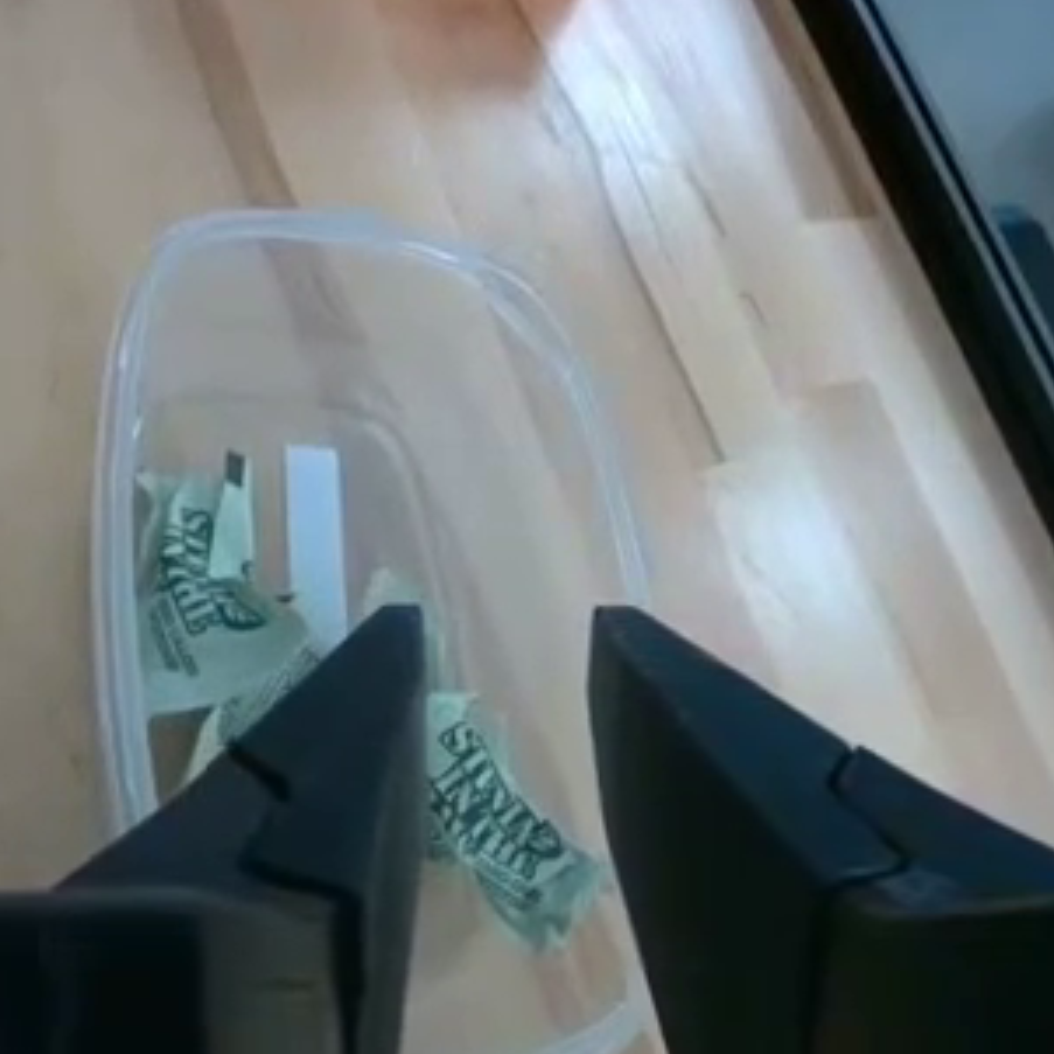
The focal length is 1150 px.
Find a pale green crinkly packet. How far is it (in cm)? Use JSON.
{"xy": [537, 877], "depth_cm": 19.3}
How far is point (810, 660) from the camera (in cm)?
28.8
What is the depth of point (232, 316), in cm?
24.3
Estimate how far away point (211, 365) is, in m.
0.24
